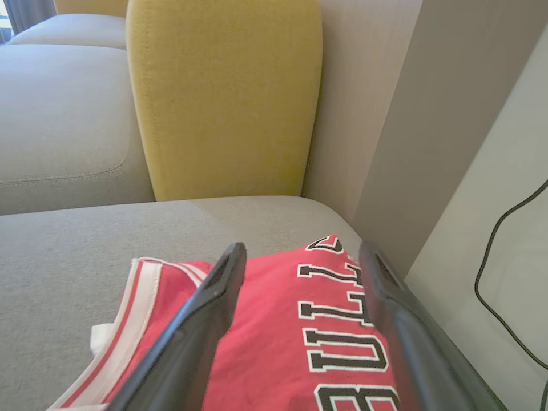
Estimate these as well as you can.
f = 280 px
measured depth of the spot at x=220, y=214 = 16.1 inches
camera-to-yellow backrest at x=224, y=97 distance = 18.2 inches
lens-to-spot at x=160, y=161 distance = 20.2 inches
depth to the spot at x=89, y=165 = 21.4 inches
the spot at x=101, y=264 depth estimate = 11.8 inches
